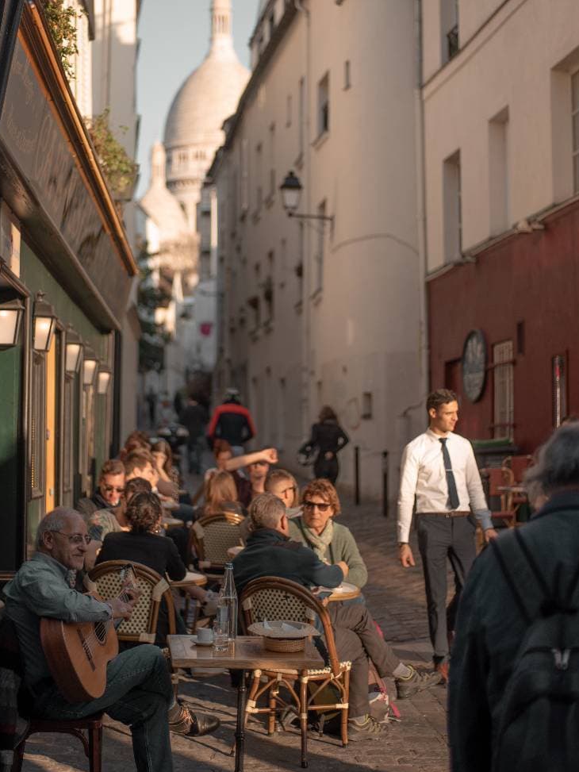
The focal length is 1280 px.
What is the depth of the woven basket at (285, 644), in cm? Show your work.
Edges: (261, 640), (309, 640)
True span ~ 21.5 cm
Apparent span = 309 - 261 = 48 px
Distance = focal length * true span / apparent span = 1280 * 21.5 / 48 = 573.3 cm
